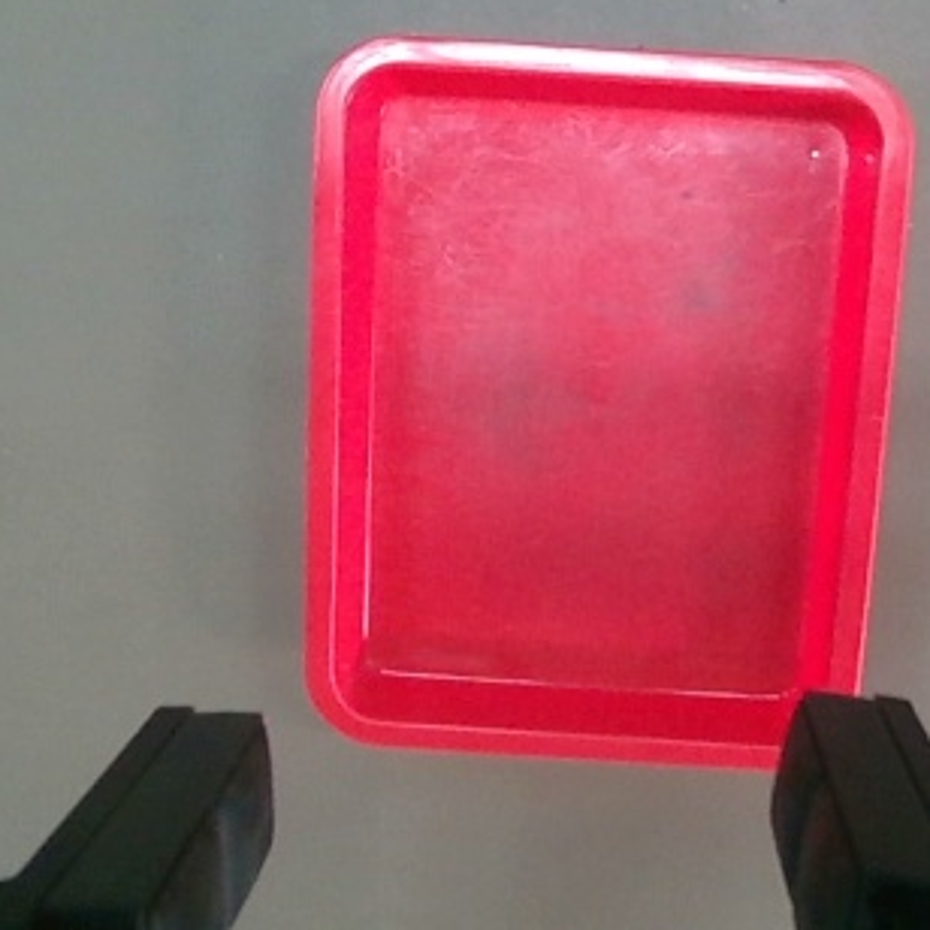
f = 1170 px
### The red tray less wide than 0.1m? (Y/N)
N

### Depth estimate for the red tray, please. In metres, please.
0.557

